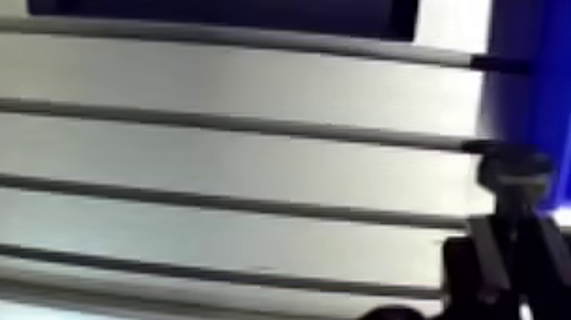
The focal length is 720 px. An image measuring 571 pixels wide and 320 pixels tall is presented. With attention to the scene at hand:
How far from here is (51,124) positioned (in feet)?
1.387

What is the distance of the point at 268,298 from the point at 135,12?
19.5 cm

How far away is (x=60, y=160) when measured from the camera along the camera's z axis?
0.430m

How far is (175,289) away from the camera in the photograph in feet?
1.496

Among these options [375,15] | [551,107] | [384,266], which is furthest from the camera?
[384,266]

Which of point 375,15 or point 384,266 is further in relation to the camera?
point 384,266

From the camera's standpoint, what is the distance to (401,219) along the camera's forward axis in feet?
1.417

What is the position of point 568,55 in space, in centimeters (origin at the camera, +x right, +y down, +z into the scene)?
(13.8, -5.2, 33.2)

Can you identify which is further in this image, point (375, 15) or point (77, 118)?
point (77, 118)

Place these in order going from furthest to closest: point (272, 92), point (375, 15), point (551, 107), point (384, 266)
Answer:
point (384, 266) → point (272, 92) → point (375, 15) → point (551, 107)

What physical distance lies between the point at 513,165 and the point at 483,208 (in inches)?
10.66

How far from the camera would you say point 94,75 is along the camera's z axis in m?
0.410

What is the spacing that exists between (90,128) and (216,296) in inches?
5.23

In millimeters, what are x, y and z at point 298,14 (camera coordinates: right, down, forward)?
(6, -79, 384)

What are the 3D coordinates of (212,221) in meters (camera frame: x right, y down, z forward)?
(-0.045, 0.037, 0.436)

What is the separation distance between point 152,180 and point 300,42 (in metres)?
0.122

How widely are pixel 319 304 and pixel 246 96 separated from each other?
14.2 centimetres

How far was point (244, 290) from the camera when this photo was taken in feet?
1.486

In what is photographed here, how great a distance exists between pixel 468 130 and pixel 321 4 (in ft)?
0.367

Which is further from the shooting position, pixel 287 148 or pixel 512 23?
pixel 287 148

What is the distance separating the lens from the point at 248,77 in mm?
405

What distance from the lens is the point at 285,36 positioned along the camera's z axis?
39.8cm

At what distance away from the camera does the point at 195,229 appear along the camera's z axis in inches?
17.26
